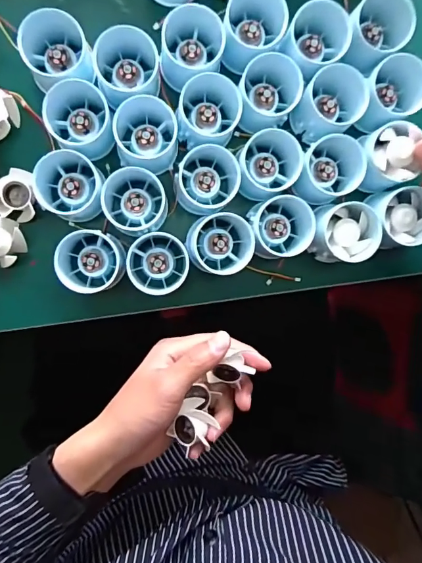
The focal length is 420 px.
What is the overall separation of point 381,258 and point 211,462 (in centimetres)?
30.0

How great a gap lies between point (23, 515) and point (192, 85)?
1.257 ft

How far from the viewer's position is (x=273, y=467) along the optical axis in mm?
524

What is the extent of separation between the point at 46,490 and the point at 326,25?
1.511 ft

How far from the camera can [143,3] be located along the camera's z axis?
0.385m

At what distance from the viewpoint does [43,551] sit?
34.7cm

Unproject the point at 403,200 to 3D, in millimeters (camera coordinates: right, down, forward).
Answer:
(177, -75, 392)

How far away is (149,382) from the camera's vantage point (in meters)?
0.329

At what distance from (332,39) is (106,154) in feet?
0.753

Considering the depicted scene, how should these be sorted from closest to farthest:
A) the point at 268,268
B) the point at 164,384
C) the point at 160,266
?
the point at 164,384
the point at 160,266
the point at 268,268

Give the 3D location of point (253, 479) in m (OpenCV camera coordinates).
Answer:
(0.049, 0.231, 0.496)

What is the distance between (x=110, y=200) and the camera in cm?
38.0

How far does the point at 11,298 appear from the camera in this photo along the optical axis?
0.385 m

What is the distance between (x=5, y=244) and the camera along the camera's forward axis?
0.366 meters

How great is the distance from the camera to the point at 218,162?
39.0cm

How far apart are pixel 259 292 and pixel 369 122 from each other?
185mm

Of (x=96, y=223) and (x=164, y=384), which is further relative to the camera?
(x=96, y=223)

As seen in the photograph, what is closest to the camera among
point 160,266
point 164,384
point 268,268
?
point 164,384

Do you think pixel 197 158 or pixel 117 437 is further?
pixel 197 158

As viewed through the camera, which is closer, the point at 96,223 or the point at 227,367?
the point at 227,367

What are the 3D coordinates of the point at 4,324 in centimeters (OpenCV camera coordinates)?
(-19.1, 4.0, 38.8)

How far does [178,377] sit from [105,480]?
0.363 ft

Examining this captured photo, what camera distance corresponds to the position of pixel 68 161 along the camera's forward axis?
37.3 cm
